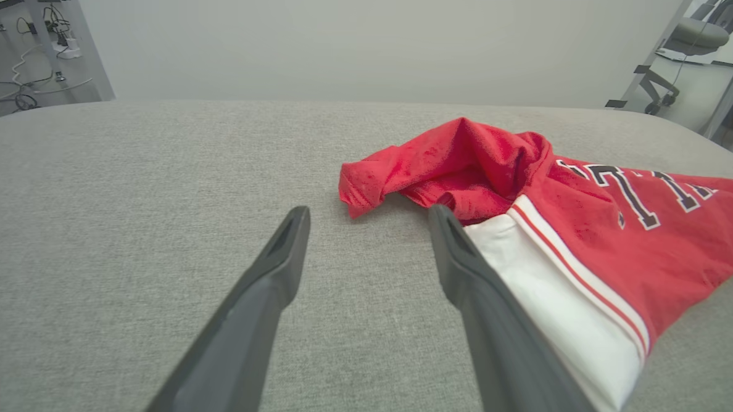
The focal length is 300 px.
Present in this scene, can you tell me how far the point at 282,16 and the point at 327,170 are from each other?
1.336 feet

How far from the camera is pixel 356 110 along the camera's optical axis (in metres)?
0.37

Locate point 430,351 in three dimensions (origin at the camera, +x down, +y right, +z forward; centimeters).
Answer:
(7.9, 3.5, 16.7)

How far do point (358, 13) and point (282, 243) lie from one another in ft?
1.86

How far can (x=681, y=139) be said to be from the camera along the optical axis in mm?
453

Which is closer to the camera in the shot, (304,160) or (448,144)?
(448,144)

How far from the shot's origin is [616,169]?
248mm

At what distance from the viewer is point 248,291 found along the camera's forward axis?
7.1 centimetres

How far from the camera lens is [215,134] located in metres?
0.29

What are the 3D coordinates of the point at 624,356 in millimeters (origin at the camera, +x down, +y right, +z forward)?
(74, 126, 148)

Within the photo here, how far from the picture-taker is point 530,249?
18.2cm

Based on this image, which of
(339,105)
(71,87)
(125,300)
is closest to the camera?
(125,300)

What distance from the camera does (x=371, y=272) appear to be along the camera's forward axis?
0.636 feet

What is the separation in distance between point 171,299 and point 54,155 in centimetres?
20.6

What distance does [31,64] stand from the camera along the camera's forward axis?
1.21 meters

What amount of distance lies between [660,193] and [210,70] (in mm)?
664

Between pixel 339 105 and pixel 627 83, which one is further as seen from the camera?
pixel 627 83

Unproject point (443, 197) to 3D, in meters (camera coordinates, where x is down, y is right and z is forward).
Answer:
(-0.006, 0.050, 0.199)

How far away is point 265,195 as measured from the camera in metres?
0.23

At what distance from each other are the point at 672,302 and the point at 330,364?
0.659ft

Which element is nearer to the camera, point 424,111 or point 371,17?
point 424,111

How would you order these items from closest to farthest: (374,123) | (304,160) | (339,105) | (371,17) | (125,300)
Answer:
(125,300) < (304,160) < (374,123) < (339,105) < (371,17)

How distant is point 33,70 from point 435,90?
68.22 inches
